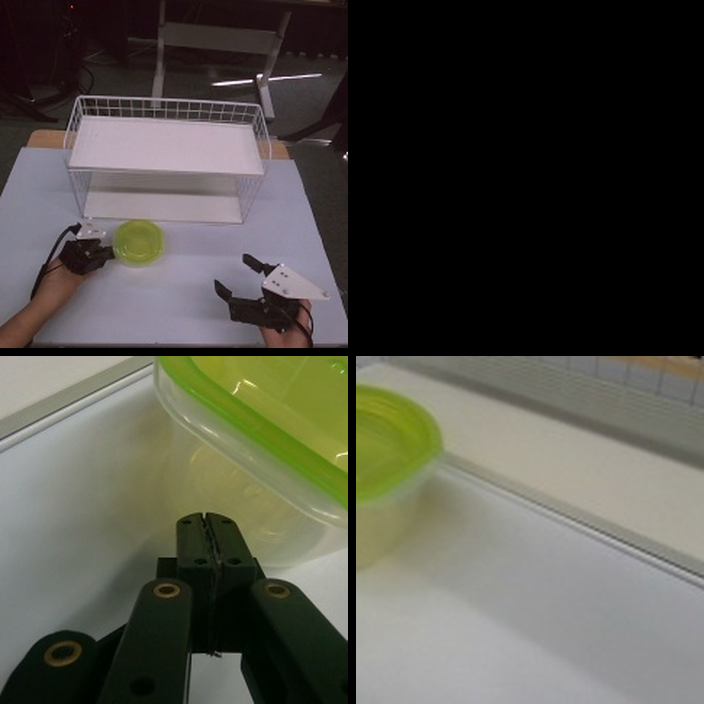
camera to the spot at (x=641, y=545) distance pls
Round it.
=> around 30cm
How much more distant than the spot at (x=406, y=594) is the spot at (x=581, y=411)? Round it.
=> around 13cm
Which one is less deep in the scene, the spot at (x=455, y=390) or the spot at (x=486, y=689)?
=> the spot at (x=486, y=689)
what is distance of the spot at (x=406, y=669) to the camera
Round it.
=> around 24cm
i need the depth for the spot at (x=462, y=589)
Round it.
=> around 28cm
Checking: how far is the spot at (x=455, y=390) from the spot at (x=406, y=669)? Round it.
=> around 25cm
Based on this photo, what's the distance between the spot at (x=581, y=411) and the spot at (x=641, y=545)? Round it.
=> around 14cm
